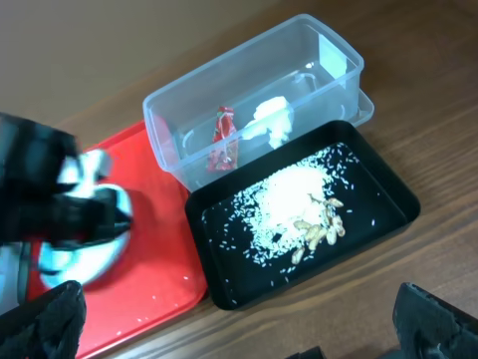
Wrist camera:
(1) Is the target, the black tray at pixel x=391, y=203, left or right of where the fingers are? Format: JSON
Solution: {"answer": "right"}
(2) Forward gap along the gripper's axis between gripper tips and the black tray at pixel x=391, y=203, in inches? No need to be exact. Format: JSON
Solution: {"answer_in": 11}
